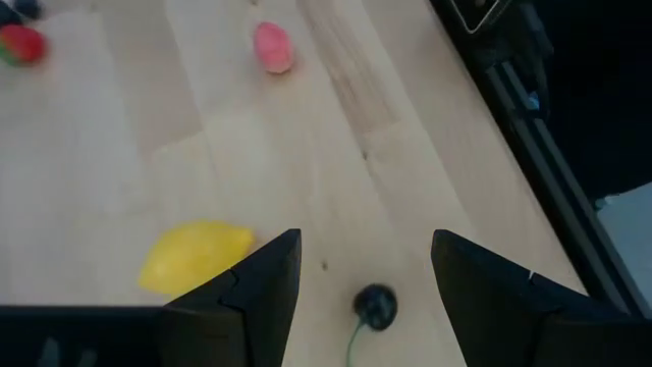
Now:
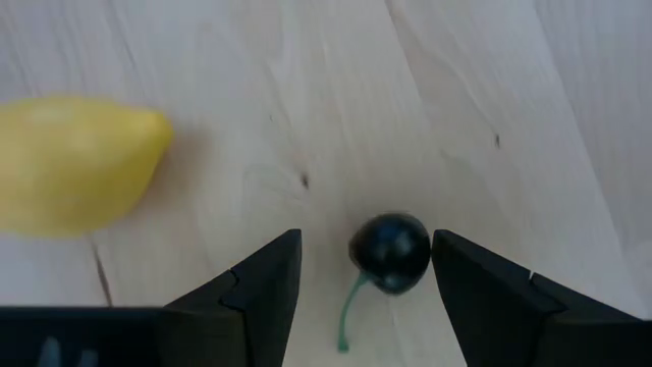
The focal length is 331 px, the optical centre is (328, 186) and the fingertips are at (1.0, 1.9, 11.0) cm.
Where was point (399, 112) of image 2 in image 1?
[375, 224]
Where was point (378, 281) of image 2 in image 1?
[369, 322]
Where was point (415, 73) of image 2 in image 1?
[382, 201]
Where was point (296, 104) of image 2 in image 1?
[319, 221]
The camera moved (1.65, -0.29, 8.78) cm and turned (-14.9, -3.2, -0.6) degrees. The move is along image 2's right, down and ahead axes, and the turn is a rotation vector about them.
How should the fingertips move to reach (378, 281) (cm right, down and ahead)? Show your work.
In image 1: (369, 322)
Lens distortion: small
Corrected for the turn = (369, 322) rotated by (14.9, 3.2, 0.6) degrees = (384, 230)
Parallax in y = 230 - 281 = -51 px
Pixels from centre = 230 - 186 = 44 px
Depth = (focal length · move down - pixels from centre · move ahead) / parallax = (331 · (-0.29) - 44 · 8.78) / (-51) = (-95.99 - 386.32) / (-51) = -482.31 / (-51) = 9.5 cm
Right of the camera = (x - centre x) · depth / focal length = (378 - 328) · 9.5 / 331 = 1.4 cm
Down from the camera = (y - centre y) · depth / focal length = (281 - 186) · 9.5 / 331 = 2.7 cm
From the fingertips = (right, down, depth) - fingertips = (1.4, 2.7, 9.5) - (1.0, 1.9, 11.0) = (0.4, 0.8, -1.5) cm
Between the fingers? yes
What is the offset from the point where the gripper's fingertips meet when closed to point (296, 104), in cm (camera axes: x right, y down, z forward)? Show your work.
In image 1: (319, 221)
Lens distortion: small
Corrected for the turn = (319, 221) rotated by (14.9, 3.2, 0.6) degrees = (338, 134)
Parallax in x = 338 - 296 = 42 px
Pixels from centre = 338 - 328 = 10 px
Depth = (focal length · move right - pixels from centre · move ahead) / parallax = (331 · 1.65 - 10 · 8.78) / 42 = (546.15 - 87.8) / 42 = 458.35 / 42 = 10.9 cm
Right of the camera = (x - centre x) · depth / focal length = (296 - 328) · 10.9 / 331 = -1.1 cm
Down from the camera = (y - centre y) · depth / focal length = (104 - 186) · 10.9 / 331 = -2.7 cm
From the fingertips = (right, down, depth) - fingertips = (-1.1, -2.7, 10.9) - (1.0, 1.9, 11.0) = (-2.1, -4.6, -0.1) cm
Between the fingers? no
